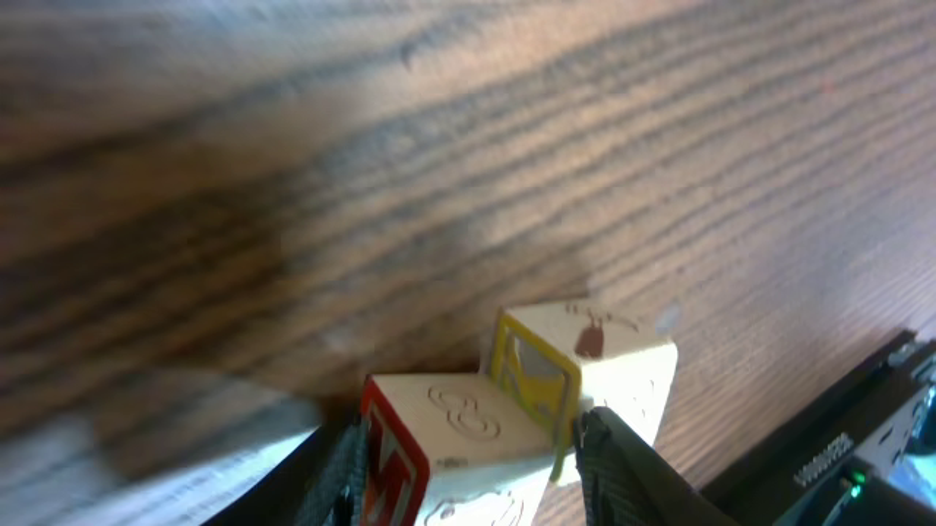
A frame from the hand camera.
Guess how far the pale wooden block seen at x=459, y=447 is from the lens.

8.8 cm

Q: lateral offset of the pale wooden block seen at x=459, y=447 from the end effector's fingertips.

left by 0.1 cm

